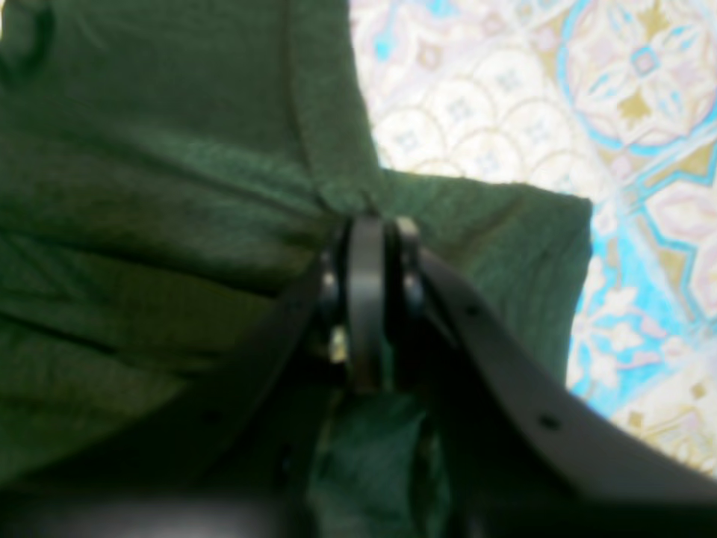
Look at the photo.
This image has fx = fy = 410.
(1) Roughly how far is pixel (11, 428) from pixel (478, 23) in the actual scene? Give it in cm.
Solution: approx. 26.5cm
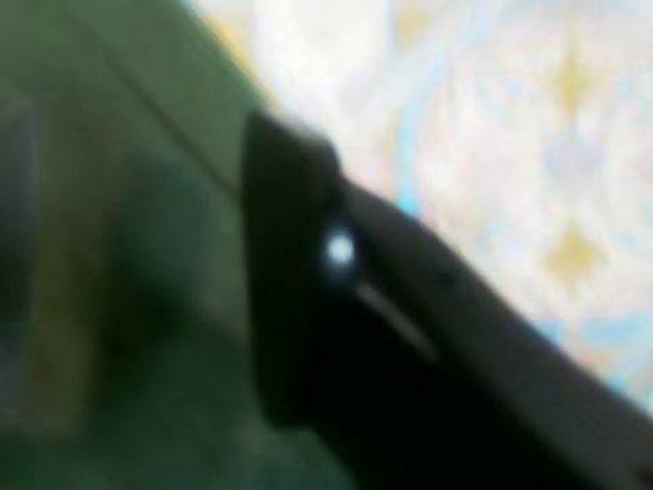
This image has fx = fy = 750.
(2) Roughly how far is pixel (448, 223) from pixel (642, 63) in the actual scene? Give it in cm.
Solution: approx. 6.4cm
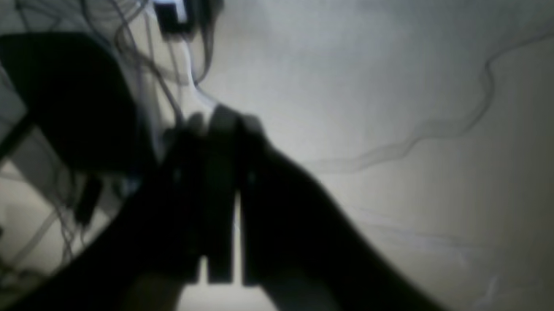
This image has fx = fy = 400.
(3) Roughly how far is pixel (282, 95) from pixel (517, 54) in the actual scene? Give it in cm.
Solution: approx. 14.4cm
